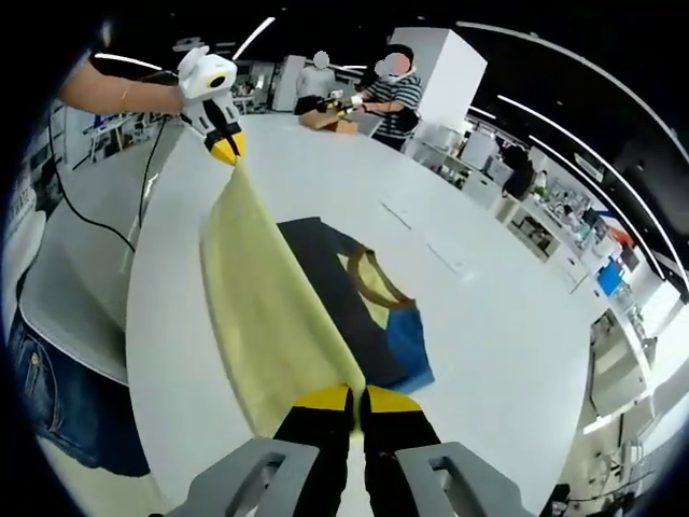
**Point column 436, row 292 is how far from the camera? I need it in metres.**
0.377

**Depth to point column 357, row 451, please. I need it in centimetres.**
17.9

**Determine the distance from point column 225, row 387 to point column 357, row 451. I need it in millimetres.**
149

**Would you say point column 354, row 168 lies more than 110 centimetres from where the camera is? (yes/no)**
No.

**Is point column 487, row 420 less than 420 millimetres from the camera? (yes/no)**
Yes.

